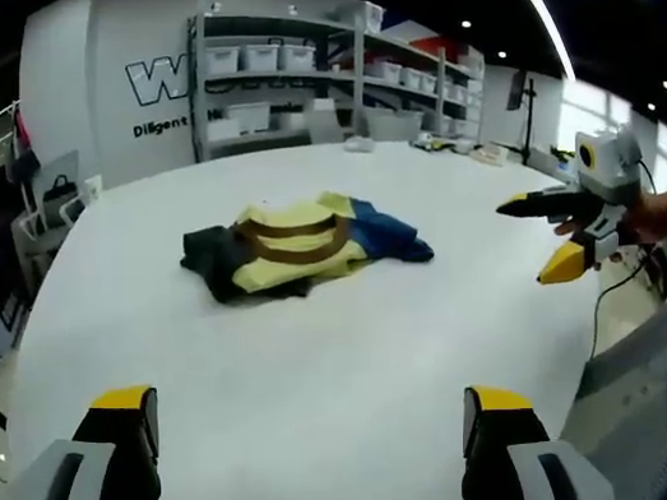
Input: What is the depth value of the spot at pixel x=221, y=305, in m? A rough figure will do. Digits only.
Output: 0.27
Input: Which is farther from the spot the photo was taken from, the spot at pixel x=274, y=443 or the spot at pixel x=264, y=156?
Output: spot at pixel x=264, y=156
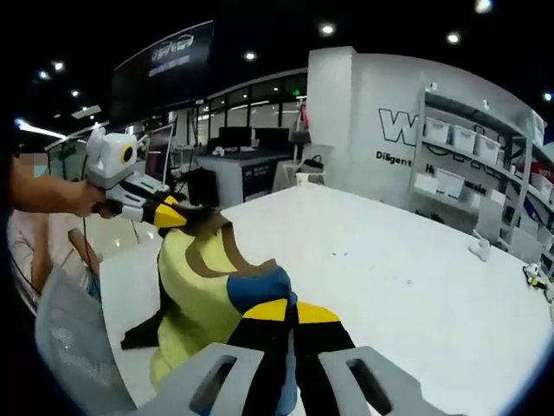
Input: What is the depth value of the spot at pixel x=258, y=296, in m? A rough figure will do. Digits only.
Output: 0.13
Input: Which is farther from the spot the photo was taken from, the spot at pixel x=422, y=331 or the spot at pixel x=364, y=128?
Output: spot at pixel x=364, y=128
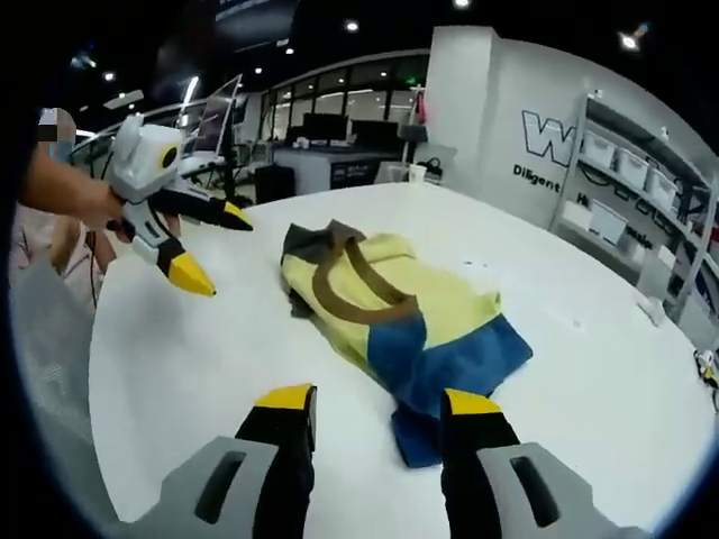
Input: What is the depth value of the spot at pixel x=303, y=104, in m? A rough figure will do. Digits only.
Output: 3.99
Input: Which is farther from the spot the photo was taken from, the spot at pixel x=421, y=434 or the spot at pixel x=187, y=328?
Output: spot at pixel x=187, y=328
